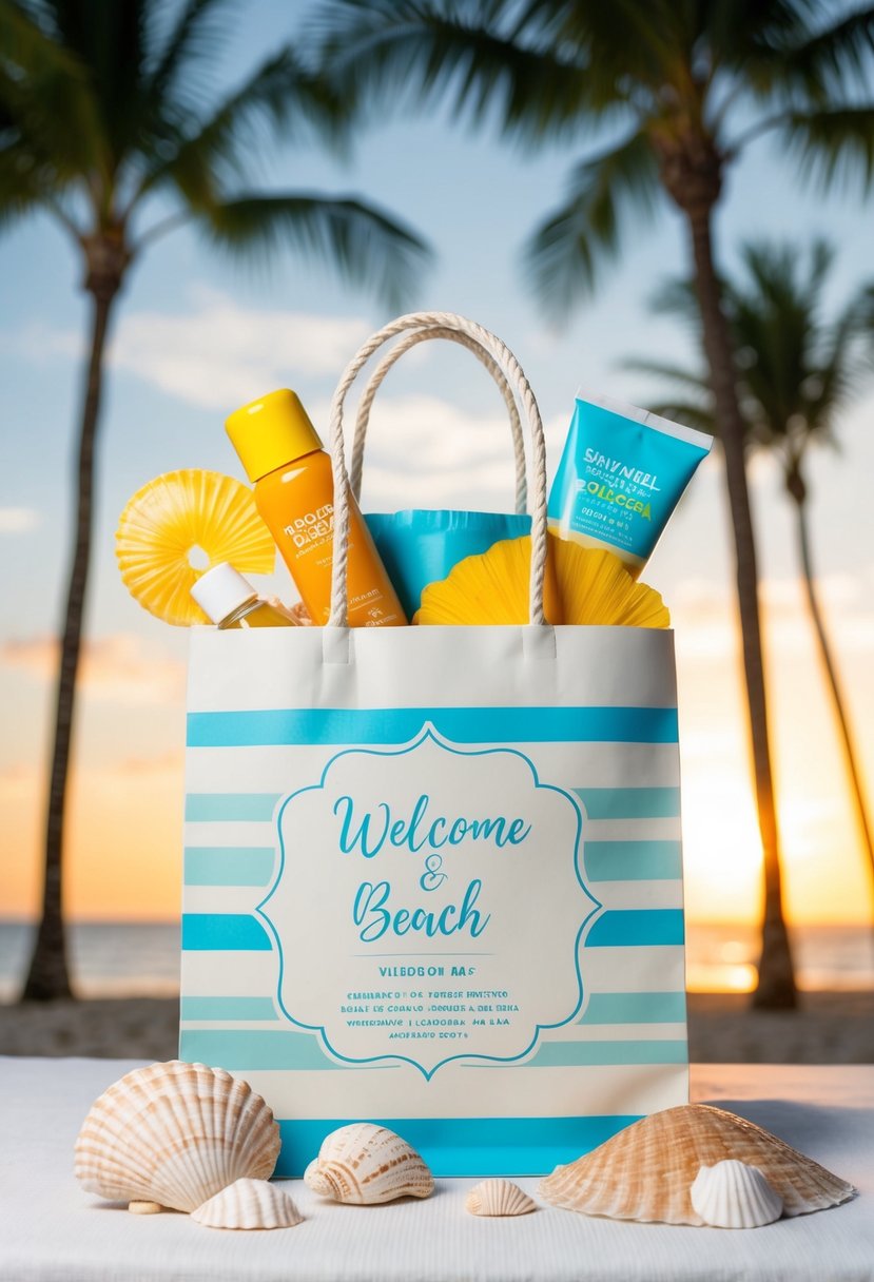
farther from camera: the ridged white seashell at (676, 1163) than the sunscreen tube?
Options: No | Yes
No
Judging from the image, how far is the sunscreen tube at (622, 477) from the point at (366, 1069)?
Options: 48.1 centimeters | 19.0 centimeters | 12.0 centimeters | 30.2 centimeters
30.2 centimeters
Is the camera more than 100 centimeters away from the bag handle loop at (338, 450)?
Options: No | Yes
No
Estimate depth: the point at (366, 1069).
Options: 112.9 centimeters | 79.7 centimeters
79.7 centimeters
What depth does the camera see the orange sunscreen bottle at (308, 509) at?
Options: 385.8 centimeters | 84.1 centimeters | 180.1 centimeters
84.1 centimeters
